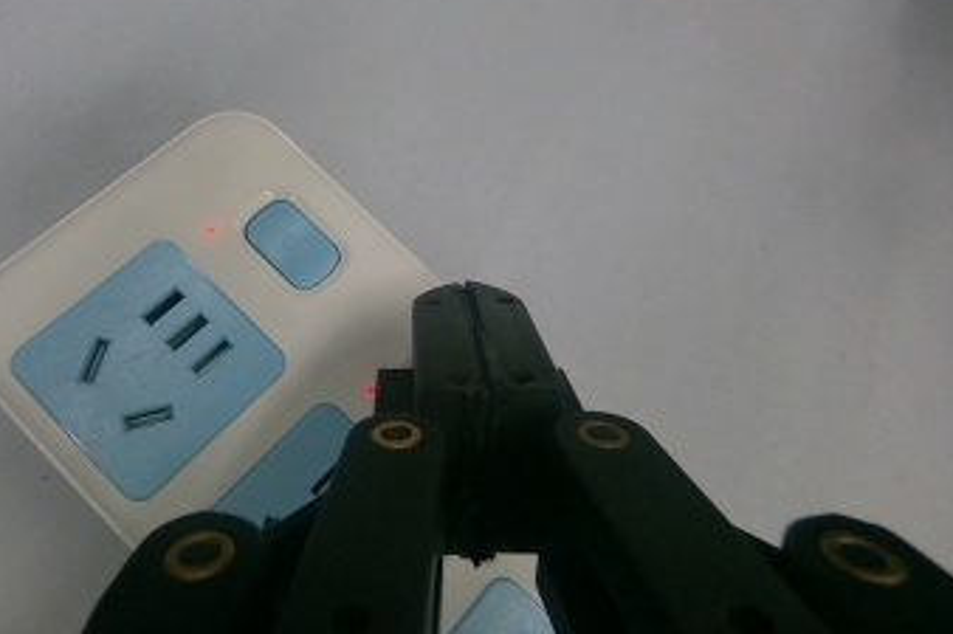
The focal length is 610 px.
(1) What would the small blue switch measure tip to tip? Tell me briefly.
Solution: around 1.8 centimetres
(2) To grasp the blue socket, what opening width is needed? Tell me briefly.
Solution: About 3.4 centimetres, judging by the image.
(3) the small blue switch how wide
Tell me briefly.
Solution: I'd put it at 1.1 centimetres.
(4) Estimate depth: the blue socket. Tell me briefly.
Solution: Its depth is about 10.4 centimetres.
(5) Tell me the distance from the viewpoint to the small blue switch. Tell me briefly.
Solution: Close to 11.6 centimetres.
